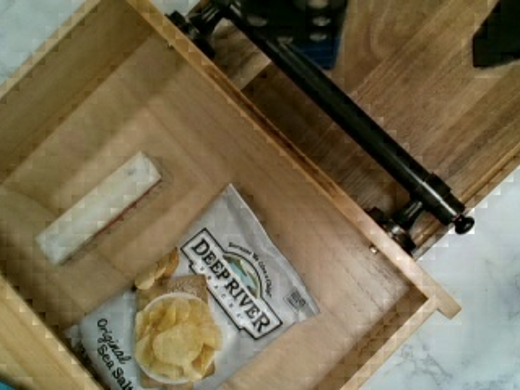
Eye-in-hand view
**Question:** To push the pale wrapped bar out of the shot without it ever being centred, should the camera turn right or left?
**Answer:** Right

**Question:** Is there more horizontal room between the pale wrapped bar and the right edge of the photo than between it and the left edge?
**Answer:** Yes

